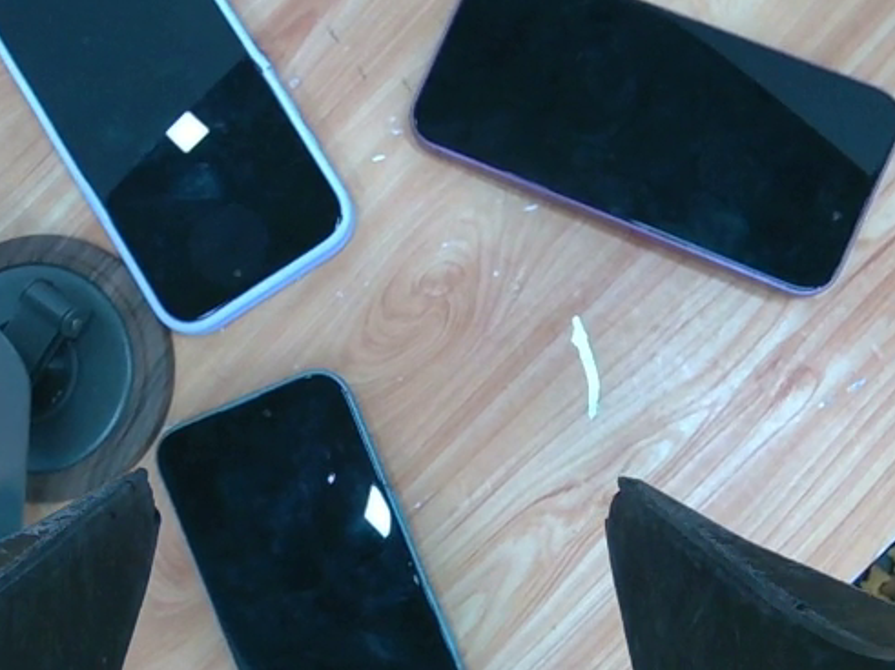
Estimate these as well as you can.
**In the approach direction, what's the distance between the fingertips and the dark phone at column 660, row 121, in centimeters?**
14.9

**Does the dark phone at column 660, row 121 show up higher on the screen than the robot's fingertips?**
yes

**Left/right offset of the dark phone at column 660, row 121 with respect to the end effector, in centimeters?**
8.9 right

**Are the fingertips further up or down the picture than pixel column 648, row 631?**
up

